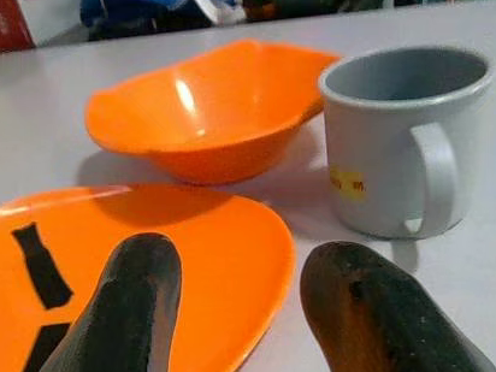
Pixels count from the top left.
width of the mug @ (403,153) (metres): 0.07
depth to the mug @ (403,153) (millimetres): 223
